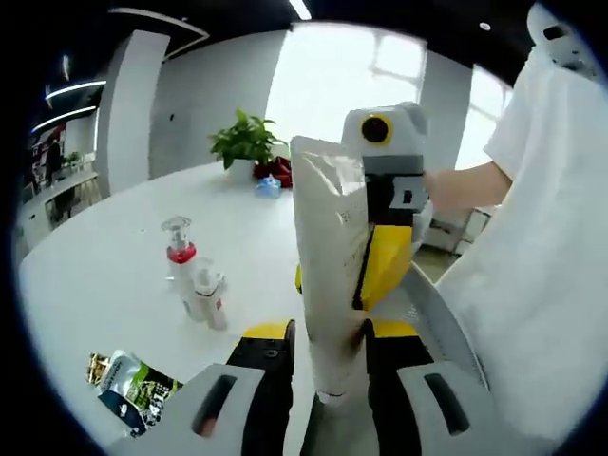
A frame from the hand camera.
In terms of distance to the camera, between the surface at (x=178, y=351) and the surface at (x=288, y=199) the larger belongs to the surface at (x=288, y=199).
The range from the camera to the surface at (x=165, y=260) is 0.355 m.
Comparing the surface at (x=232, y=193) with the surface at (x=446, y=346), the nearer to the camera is the surface at (x=446, y=346).
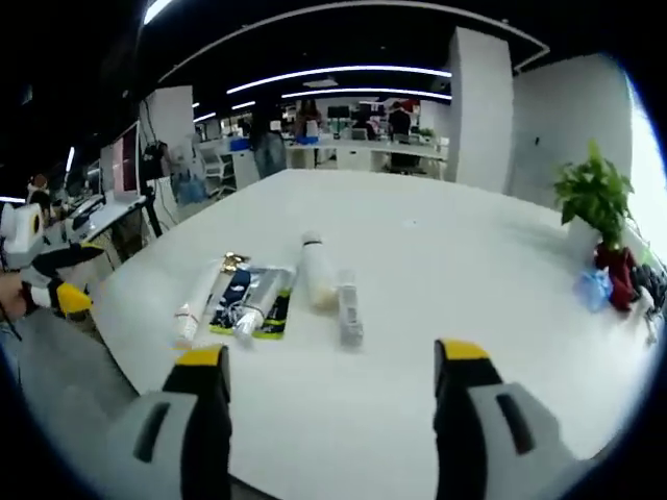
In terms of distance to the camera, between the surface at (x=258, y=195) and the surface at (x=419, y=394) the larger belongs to the surface at (x=258, y=195).
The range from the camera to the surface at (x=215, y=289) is 0.336 m.
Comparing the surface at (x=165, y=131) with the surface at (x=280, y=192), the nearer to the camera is the surface at (x=280, y=192).
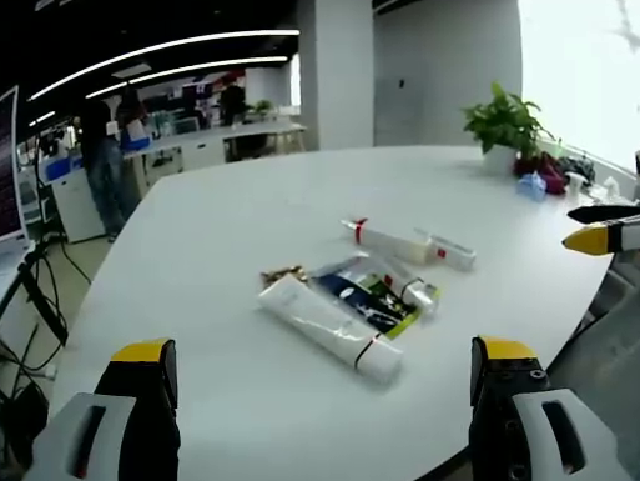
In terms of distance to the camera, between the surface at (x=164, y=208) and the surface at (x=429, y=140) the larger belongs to the surface at (x=429, y=140).
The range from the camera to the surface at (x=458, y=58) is 1.964 m.
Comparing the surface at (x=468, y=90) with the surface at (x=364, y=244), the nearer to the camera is the surface at (x=364, y=244).
